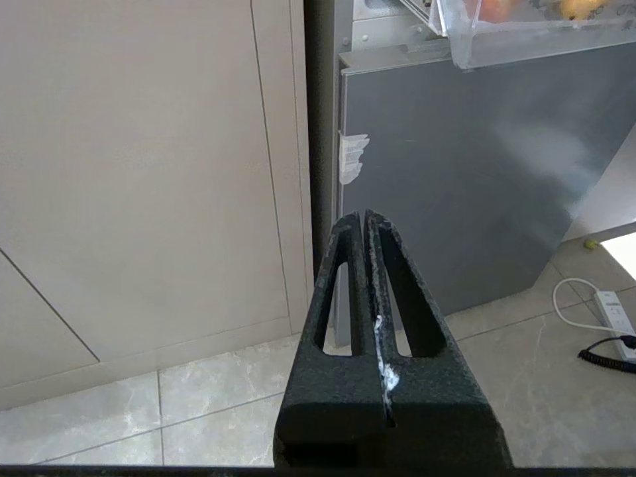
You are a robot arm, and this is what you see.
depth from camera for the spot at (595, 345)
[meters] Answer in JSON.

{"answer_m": 1.115}

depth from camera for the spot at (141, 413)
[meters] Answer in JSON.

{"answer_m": 1.034}

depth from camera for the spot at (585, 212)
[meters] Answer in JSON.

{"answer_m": 1.141}

